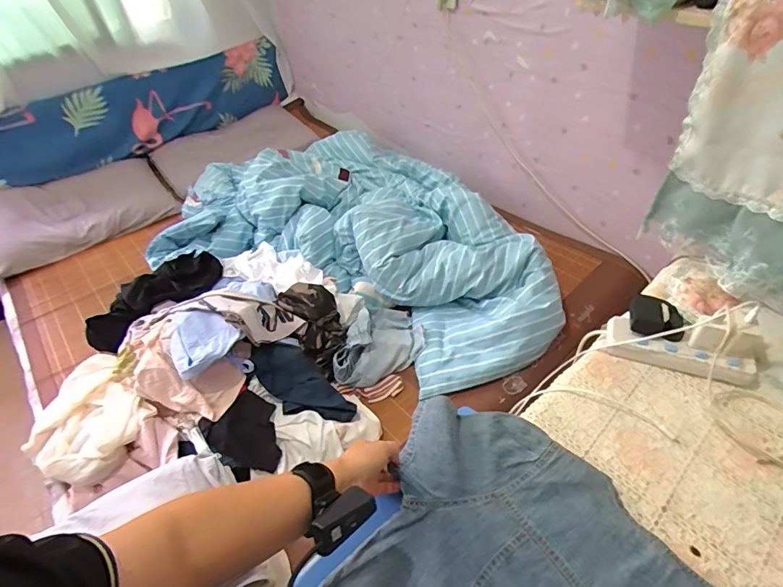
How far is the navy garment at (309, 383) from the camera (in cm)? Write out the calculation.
Endpoints: (264, 344), (342, 422)
Physical span: about 25.9 cm
Span in pixels = sqrt((342 - 264)^2 + (422 - 344)^2) = 110 px
Focal length: about 430 px
Depth = focal length * physical span / span in pixels = 430 * 25.9 / 110 = 101.2 cm
